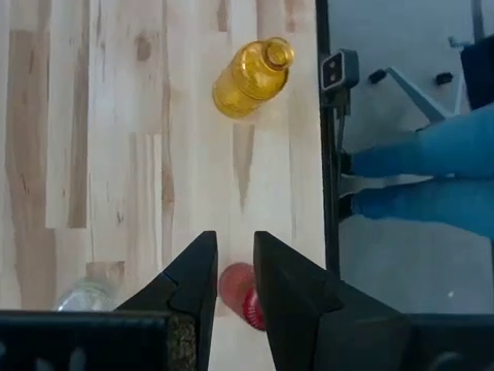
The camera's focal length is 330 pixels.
Figure out the three-component gripper-frame offset to the red vase at (240, 294).
Options: 2.3 centimetres to the right; 17.2 centimetres up; 20.0 centimetres forward | 2.3 centimetres to the right; 17.2 centimetres down; 20.0 centimetres forward | 2.3 centimetres to the left; 17.2 centimetres up; 20.0 centimetres forward | 2.3 centimetres to the left; 17.2 centimetres down; 20.0 centimetres forward
=> 2.3 centimetres to the right; 17.2 centimetres down; 20.0 centimetres forward
